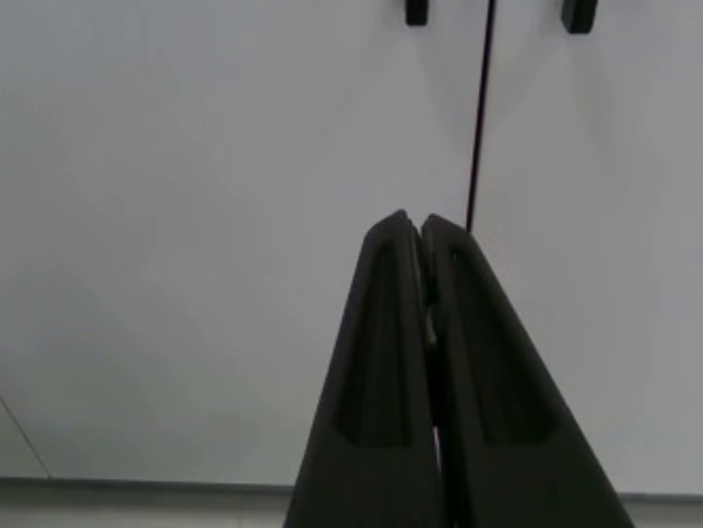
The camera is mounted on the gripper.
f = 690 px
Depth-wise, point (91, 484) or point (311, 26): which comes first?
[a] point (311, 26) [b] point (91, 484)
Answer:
a
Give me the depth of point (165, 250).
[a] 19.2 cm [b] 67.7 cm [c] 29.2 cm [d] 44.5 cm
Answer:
d
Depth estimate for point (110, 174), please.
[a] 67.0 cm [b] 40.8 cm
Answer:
b
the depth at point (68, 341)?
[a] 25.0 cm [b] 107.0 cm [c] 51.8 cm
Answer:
c
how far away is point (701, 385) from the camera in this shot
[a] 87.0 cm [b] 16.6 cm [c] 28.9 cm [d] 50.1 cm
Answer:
d
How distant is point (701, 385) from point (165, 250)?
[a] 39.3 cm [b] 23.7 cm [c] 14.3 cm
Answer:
a
